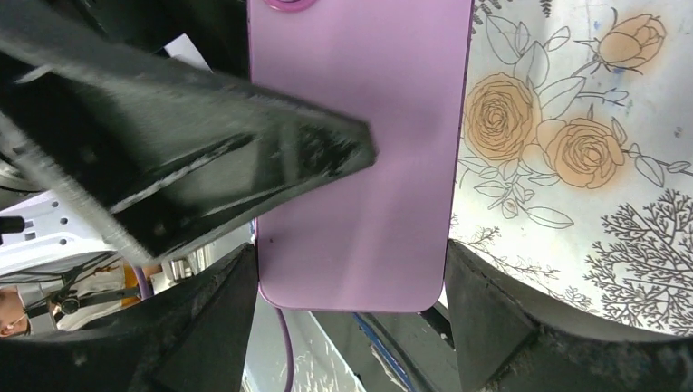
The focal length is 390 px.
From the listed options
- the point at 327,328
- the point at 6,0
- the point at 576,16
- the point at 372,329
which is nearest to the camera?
the point at 6,0

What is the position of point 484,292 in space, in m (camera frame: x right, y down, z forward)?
(0.036, 0.025, 0.100)

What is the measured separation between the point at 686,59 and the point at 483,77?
0.247ft

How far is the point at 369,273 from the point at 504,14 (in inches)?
4.82

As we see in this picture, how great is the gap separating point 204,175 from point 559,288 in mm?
149

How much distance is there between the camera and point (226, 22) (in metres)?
0.161

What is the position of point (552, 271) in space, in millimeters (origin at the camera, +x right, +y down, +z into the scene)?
(89, 33, 167)

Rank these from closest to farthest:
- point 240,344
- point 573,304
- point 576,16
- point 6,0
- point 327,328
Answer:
point 6,0 < point 240,344 < point 576,16 < point 573,304 < point 327,328

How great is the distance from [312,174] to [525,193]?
0.331 ft

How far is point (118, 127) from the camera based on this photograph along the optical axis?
4.41 inches

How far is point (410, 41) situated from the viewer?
0.126m

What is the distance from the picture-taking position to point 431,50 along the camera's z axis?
0.126 metres

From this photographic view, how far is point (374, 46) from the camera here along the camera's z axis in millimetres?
127

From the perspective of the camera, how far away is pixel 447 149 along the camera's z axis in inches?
5.38

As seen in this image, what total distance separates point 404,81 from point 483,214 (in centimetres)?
9.3

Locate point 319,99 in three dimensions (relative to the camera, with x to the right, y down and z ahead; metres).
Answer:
(-0.009, -0.032, 0.132)

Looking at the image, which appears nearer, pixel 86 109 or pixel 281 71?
pixel 86 109

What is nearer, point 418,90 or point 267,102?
point 267,102

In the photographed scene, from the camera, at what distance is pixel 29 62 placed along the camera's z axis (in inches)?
3.74

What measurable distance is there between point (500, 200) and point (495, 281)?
0.091m

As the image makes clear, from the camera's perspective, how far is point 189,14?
0.531 feet

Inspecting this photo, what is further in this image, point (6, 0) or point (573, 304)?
point (573, 304)

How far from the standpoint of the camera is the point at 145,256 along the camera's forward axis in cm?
12.5
